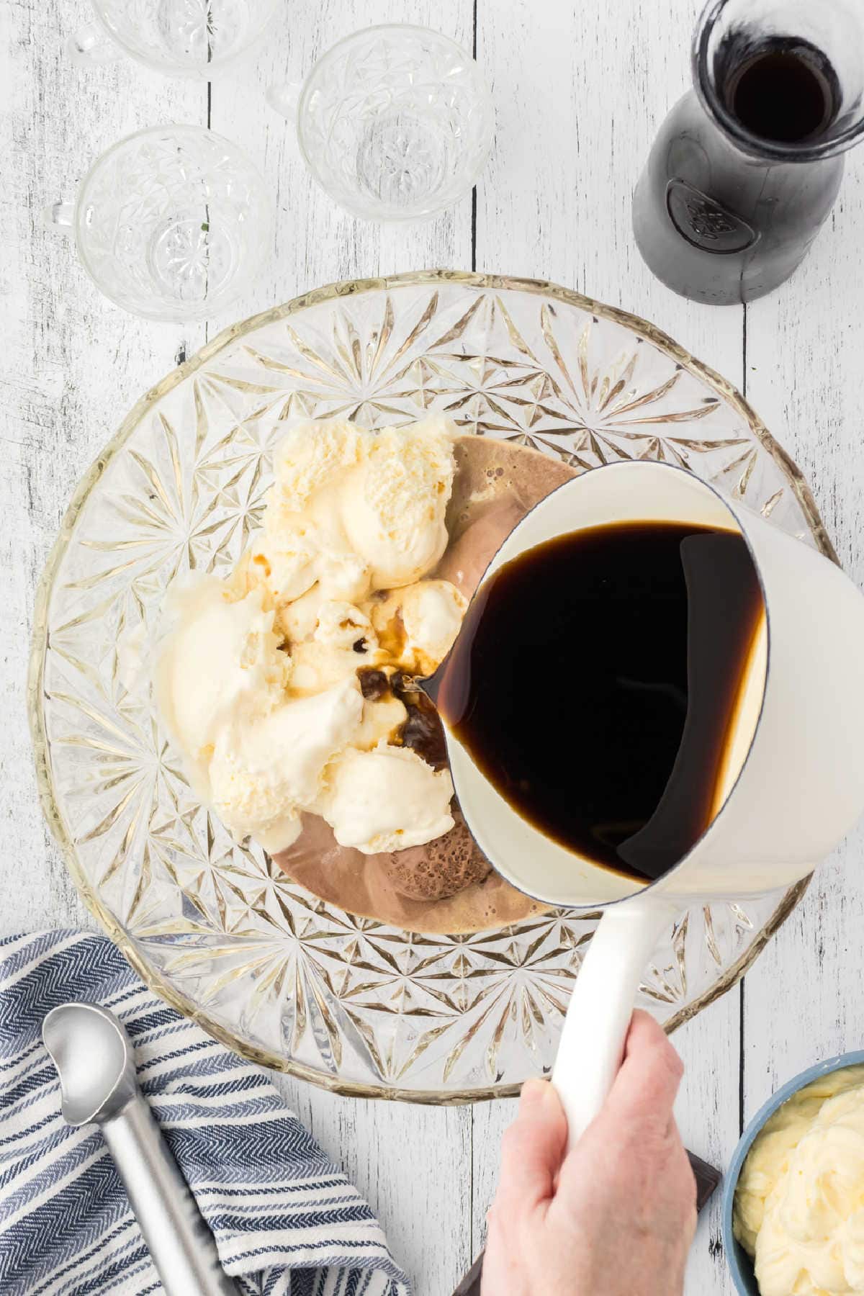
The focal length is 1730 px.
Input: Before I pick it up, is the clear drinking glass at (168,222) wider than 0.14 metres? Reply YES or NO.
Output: NO
